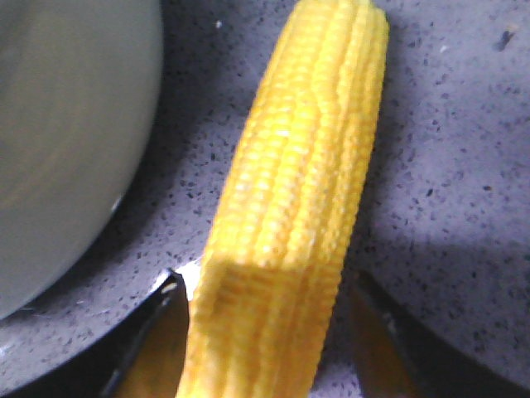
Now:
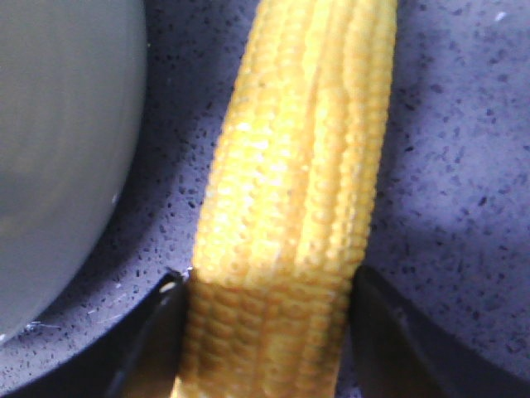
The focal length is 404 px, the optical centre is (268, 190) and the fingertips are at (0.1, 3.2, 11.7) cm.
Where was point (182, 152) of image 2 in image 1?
[185, 151]
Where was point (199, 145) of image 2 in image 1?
[199, 145]
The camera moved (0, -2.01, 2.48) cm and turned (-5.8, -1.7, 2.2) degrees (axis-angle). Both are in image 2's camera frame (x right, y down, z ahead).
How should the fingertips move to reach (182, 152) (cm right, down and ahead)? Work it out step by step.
Same point in image 1: (185, 151)
Lens distortion: small
Corrected for the turn = (185, 151) rotated by (5.8, 1.7, -2.2) degrees = (194, 113)
Shift in y = 113 − 152 = -39 px
Pixels from centre = 113 − 190 = -77 px
Depth = (focal length × move down − pixels from centre × move ahead) ÷ shift = (404 × (-2.01) − (-77) × 2.48) ÷ (-39) = (-812.04 − (-190.96)) ÷ (-39) = -621.08 ÷ (-39) = 15.9 cm
Right of the camera = (x − centre x) × depth ÷ focal length = (182 − 268) × 15.9 ÷ 404 = -3.4 cm
Down from the camera = (y − centre y) × depth ÷ focal length = (152 − 190) × 15.9 ÷ 404 = -1.5 cm
Offset = (right, down, depth) − fingertips = (-3.4, -1.5, 15.9) − (0.1, 3.2, 11.7) = (-3.5, -4.7, 4.2) cm
Between the fingers? no
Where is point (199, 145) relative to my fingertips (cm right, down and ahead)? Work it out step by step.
Same point in image 1: (199, 145)
Lens distortion: small
Corrected for the turn = (199, 145) rotated by (5.8, 1.7, -2.2) degrees = (208, 106)
Shift in y = 106 − 145 = -39 px
Pixels from centre = 106 − 190 = -84 px
Depth = (focal length × move down − pixels from centre × move ahead) ÷ shift = (404 × (-2.01) − (-84) × 2.48) ÷ (-39) = (-812.04 − (-208.32)) ÷ (-39) = -603.72 ÷ (-39) = 15.5 cm
Right of the camera = (x − centre x) × depth ÷ focal length = (199 − 268) × 15.5 ÷ 404 = -2.6 cm
Down from the camera = (y − centre y) × depth ÷ focal length = (145 − 190) × 15.5 ÷ 404 = -1.7 cm
Offset = (right, down, depth) − fingertips = (-2.6, -1.7, 15.5) − (0.1, 3.2, 11.7) = (-2.7, -4.9, 3.8) cm
Between the fingers? no
